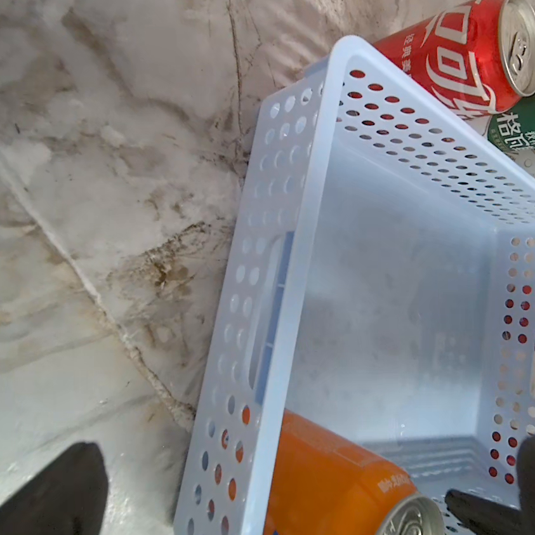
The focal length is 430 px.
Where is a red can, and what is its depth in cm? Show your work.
Position in the image: (471, 52)
Edges: (446, 10), (491, 113)
Apparent size = sqrt((491 - 446)^2 + (113 - 10)^2) = 112 px
Actual size: about 6.2 cm
Depth = focal length * actual size / apparent size = 430 * 6.2 / 112 = 23.8 cm
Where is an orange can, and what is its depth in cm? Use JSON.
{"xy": [353, 523], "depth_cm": 16.4}
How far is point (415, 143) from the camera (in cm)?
28.1
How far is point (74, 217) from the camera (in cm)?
19.7
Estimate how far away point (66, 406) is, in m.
0.194
